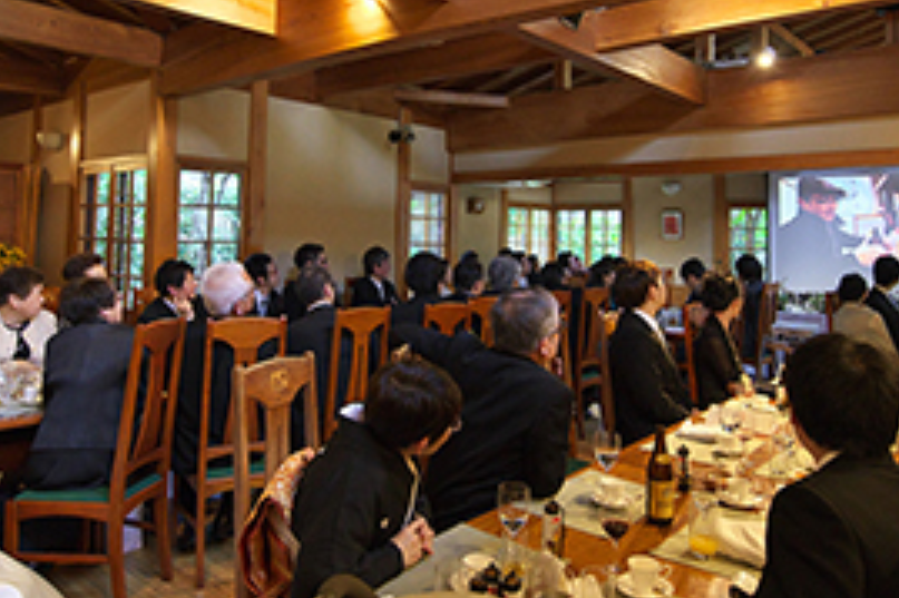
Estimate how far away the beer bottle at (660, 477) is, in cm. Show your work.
Endpoints: (661, 428), (660, 525)
Real size: about 25.3 cm
Size in pixels = sqrt((661 - 660)^2 + (525 - 428)^2) = 97 px
Focal length: about 740 px
Distance from the camera = focal length * real size / size in pixels = 740 * 25.3 / 97 = 193.0 cm
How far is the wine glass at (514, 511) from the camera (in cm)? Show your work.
Endpoints: (515, 481), (510, 540)
Real size: about 13.7 cm
Size in pixels = sqrt((515 - 510)^2 + (540 - 481)^2) = 59 px
Distance from the camera = focal length * real size / size in pixels = 740 * 13.7 / 59 = 171.8 cm
